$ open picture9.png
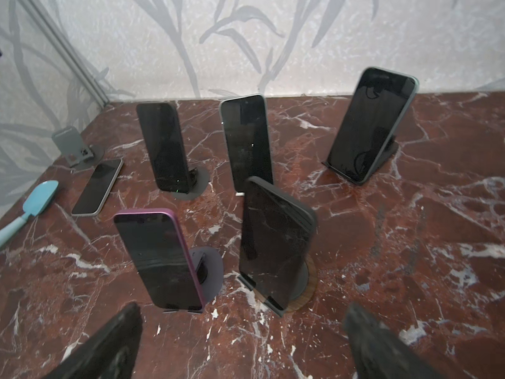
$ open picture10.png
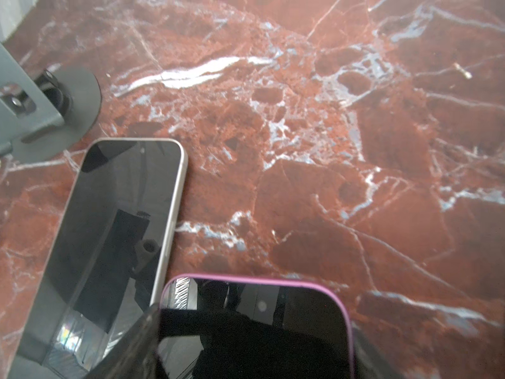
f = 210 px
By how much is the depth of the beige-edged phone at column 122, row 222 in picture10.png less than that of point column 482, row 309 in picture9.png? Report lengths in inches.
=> 5.6
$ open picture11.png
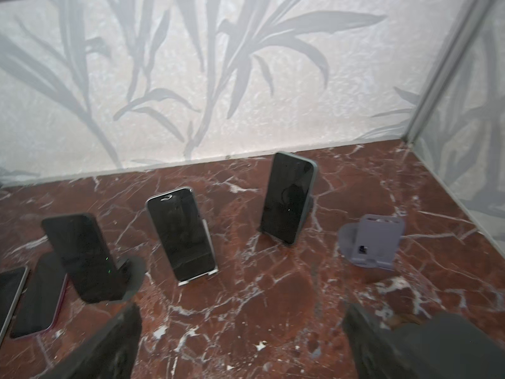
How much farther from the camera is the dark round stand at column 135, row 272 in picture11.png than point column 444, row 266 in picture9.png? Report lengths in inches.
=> 4.0
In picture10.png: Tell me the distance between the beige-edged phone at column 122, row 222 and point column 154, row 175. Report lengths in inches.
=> 1.2
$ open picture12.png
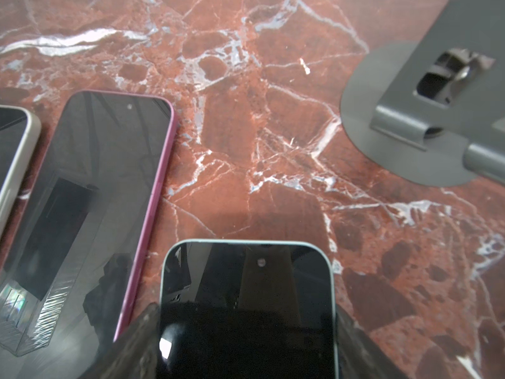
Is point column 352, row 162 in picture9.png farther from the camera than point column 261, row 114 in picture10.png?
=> yes
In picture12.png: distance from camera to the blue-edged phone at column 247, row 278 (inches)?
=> 3.6
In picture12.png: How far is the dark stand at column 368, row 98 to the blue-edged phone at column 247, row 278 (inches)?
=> 4.6
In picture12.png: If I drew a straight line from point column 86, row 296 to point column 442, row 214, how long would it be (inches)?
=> 7.1
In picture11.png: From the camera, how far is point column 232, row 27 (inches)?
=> 16.1
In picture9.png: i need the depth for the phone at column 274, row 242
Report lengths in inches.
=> 8.0
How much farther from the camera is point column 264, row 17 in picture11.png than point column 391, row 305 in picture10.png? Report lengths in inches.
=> 12.1
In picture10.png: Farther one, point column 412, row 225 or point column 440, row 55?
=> point column 440, row 55
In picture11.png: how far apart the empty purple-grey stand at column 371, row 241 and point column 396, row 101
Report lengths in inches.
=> 15.1
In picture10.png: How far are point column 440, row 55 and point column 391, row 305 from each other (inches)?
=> 5.6
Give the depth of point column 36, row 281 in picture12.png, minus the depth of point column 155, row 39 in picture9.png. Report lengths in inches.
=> -18.2
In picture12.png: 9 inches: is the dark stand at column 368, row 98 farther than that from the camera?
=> no
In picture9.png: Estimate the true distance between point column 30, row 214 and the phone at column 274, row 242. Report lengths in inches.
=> 23.1
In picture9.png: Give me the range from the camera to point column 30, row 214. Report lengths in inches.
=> 18.0
